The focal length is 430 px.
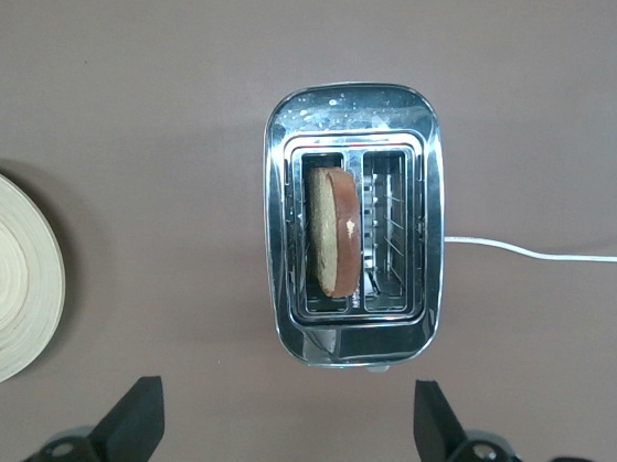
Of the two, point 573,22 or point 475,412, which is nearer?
point 573,22

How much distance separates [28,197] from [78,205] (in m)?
0.06

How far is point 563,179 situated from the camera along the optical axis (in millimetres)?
532

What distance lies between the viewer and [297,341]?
0.38m

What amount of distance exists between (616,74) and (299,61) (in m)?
0.39

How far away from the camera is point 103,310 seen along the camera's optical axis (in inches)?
22.71

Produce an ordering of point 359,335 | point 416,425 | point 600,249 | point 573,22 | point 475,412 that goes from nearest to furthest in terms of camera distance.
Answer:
point 416,425 → point 359,335 → point 573,22 → point 600,249 → point 475,412

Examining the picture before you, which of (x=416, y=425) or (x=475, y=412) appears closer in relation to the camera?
(x=416, y=425)

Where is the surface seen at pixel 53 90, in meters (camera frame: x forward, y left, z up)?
(0.541, 0.318, 0.175)

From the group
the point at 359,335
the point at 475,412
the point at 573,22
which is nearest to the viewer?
the point at 359,335

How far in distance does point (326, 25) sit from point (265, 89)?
10.7 cm

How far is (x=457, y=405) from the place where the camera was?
57.6 centimetres

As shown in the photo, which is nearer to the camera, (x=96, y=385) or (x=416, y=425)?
(x=416, y=425)

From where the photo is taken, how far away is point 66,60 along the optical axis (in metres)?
0.54

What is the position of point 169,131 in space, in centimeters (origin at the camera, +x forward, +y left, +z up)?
(54.2, 17.4, 12.5)

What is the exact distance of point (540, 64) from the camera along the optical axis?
515 millimetres

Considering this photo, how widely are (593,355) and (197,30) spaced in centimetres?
66.7

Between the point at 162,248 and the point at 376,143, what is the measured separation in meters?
0.34

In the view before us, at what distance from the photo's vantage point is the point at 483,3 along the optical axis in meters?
0.51

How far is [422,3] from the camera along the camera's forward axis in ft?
1.68

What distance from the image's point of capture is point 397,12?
51.4 cm

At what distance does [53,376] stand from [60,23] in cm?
46.2

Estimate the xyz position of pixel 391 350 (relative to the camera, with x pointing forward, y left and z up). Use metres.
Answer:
(0.378, -0.074, -0.107)
